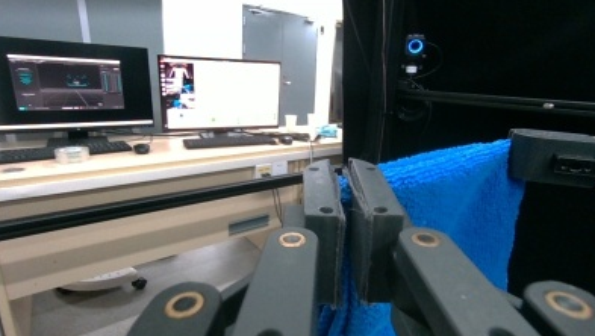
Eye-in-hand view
I'd like the distance from the camera to the blue cloth seen at x=439, y=192. About 152 millimeters
I'd like the distance from the camera to pixel x=47, y=315. About 1490 millimeters
I'd like the distance from the camera to pixel x=323, y=214. About 80 millimeters
I'd like the distance from the camera to pixel x=297, y=136. About 1822 millimeters
I'd like the distance from the camera to pixel x=68, y=194. About 1098 millimeters
